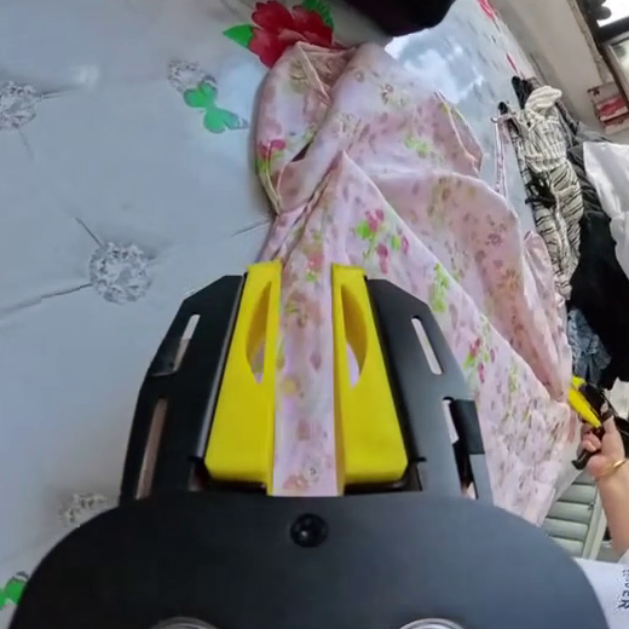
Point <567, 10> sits 1091 millimeters from the camera.
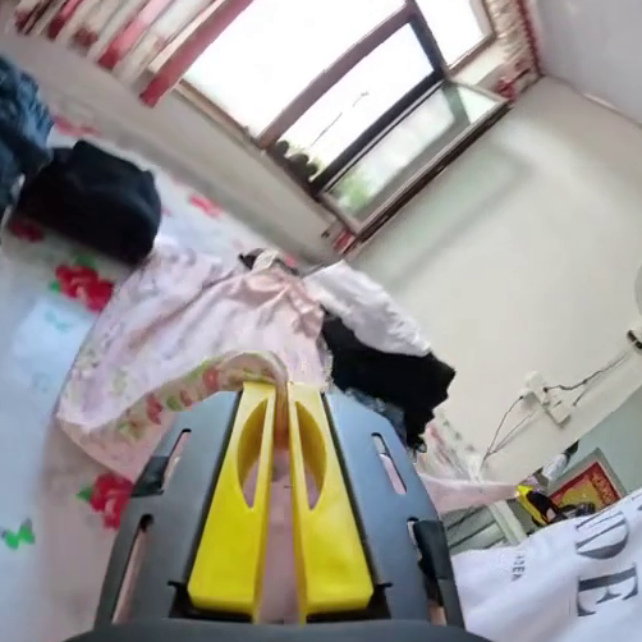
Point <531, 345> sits 2339 millimeters from the camera.
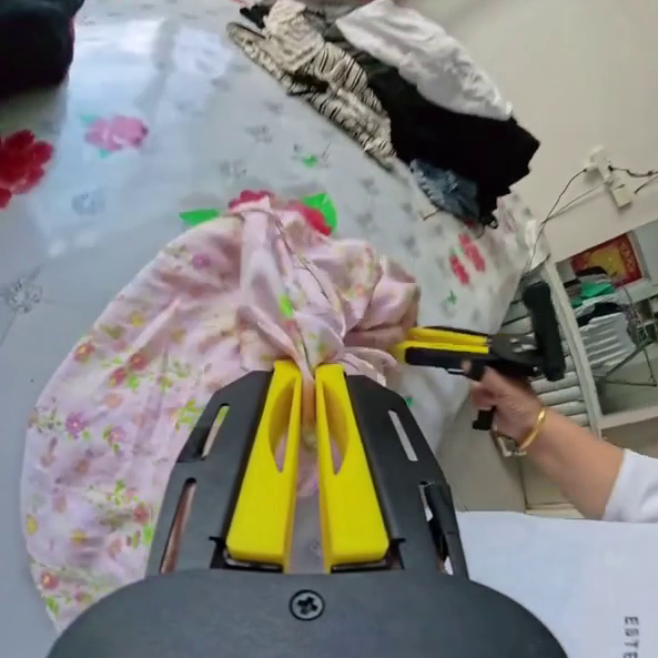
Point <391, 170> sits 807 millimeters from the camera.
